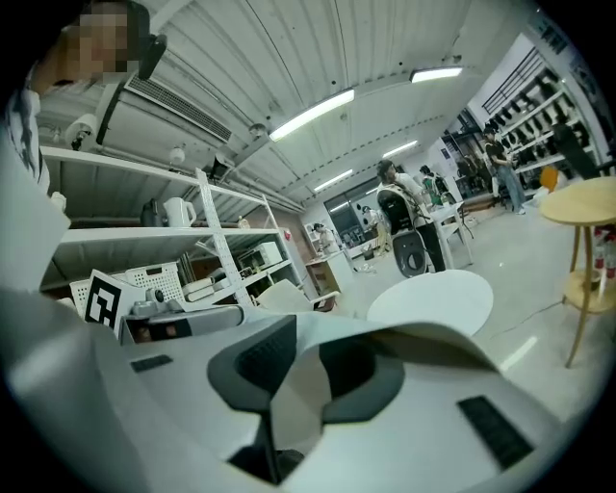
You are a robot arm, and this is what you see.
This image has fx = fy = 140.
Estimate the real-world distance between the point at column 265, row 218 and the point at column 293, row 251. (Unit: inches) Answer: 58.4 in
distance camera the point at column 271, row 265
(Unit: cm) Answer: 150.7 cm
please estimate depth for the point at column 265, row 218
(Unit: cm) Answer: 319.7 cm
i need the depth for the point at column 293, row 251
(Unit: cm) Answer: 213.8 cm
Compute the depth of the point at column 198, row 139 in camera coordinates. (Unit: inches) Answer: 44.2 in
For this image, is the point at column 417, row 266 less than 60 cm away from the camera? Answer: No
